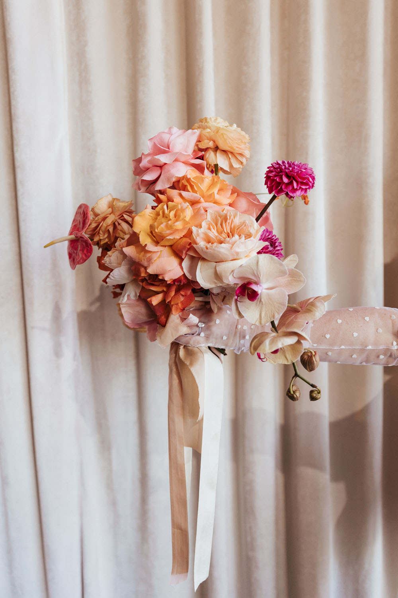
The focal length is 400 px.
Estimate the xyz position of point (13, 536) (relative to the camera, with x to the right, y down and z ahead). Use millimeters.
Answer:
(-464, 592, 995)

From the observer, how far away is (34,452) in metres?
1.00

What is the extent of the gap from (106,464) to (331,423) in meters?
0.59

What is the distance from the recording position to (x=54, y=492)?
98 cm

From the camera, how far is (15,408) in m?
0.98

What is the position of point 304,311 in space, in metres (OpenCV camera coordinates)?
(0.15, 0.02, 0.55)

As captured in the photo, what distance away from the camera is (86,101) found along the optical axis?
94 cm

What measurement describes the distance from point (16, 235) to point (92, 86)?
395 mm

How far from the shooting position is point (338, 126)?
0.96 metres

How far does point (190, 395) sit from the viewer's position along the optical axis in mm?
710

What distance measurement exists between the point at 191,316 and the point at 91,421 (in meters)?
0.54

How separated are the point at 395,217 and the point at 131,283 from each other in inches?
27.7

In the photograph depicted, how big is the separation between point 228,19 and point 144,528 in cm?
128

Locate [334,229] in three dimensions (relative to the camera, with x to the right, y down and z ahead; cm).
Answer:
(34, -17, 99)

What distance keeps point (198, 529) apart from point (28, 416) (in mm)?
520

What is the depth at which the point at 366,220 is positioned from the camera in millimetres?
941

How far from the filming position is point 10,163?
948mm

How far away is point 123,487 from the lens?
1.04 m
